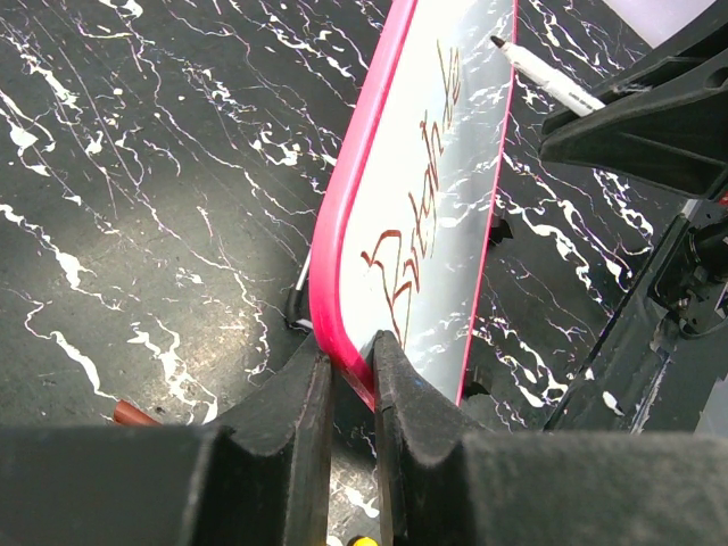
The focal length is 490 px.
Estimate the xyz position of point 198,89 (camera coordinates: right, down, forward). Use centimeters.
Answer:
(-14.2, -15.7, 41.8)

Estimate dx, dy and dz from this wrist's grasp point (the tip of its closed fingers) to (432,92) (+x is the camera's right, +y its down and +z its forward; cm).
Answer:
(2.8, -8.4, 2.8)

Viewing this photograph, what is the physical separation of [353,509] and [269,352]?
0.410 feet

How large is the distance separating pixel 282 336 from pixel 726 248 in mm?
456

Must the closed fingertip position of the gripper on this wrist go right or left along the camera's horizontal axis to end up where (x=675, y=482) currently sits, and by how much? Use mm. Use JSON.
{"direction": "right", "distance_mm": 24}

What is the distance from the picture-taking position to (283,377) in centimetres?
10.3

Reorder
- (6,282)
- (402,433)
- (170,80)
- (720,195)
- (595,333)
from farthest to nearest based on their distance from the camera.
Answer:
(595,333) > (170,80) > (6,282) > (720,195) > (402,433)

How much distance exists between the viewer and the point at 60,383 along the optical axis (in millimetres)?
309

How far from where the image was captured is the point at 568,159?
0.819 feet

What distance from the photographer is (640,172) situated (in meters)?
0.241

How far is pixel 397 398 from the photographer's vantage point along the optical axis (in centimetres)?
9.0

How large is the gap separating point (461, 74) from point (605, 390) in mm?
343

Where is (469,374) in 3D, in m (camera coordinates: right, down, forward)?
(0.086, 0.083, 0.402)

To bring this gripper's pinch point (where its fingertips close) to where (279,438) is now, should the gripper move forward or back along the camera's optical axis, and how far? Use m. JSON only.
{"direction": "back", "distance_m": 0.079}

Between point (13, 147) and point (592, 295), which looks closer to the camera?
point (13, 147)

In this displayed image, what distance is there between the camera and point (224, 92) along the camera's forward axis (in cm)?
42.5

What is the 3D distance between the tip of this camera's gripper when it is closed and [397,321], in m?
0.021

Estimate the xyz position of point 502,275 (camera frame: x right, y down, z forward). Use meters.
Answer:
(0.126, 0.003, 0.452)

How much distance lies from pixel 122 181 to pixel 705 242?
0.563m

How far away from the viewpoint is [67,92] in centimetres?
37.9

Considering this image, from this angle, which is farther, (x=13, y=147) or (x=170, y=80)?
(x=170, y=80)

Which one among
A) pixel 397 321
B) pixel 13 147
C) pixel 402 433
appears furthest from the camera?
pixel 13 147

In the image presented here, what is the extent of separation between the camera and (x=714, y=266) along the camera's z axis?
1.693ft

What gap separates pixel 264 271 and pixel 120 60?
216mm

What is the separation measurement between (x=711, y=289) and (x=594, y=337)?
6.72 inches

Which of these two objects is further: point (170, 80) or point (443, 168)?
point (170, 80)

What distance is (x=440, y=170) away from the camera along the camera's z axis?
0.205 metres
